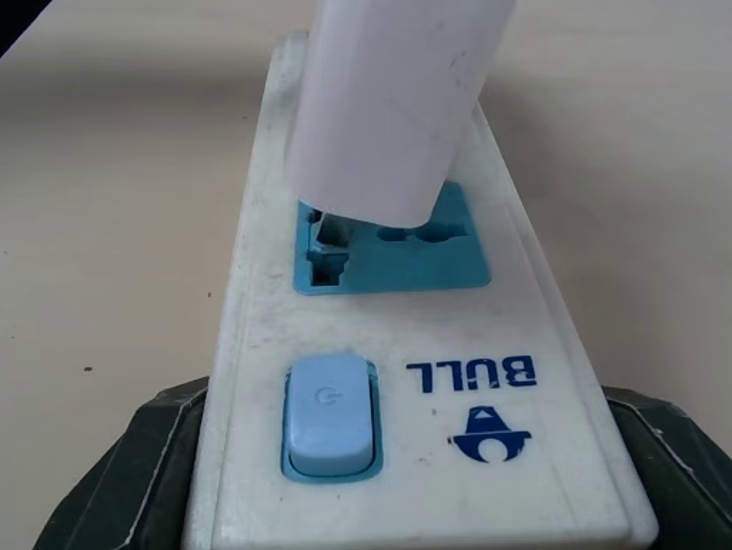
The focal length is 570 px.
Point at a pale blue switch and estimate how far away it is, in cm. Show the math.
Position in the image: (330, 400)
Edges: (287, 415), (371, 415)
Size in pixels = 371 - 287 = 84 px
Physical size ≈ 1.0 cm
Distance from the camera = focal length * physical size / size in pixels = 570 * 1.0 / 84 = 6.8 cm
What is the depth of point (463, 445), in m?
0.07
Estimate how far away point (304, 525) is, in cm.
6.3
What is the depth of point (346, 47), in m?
0.07
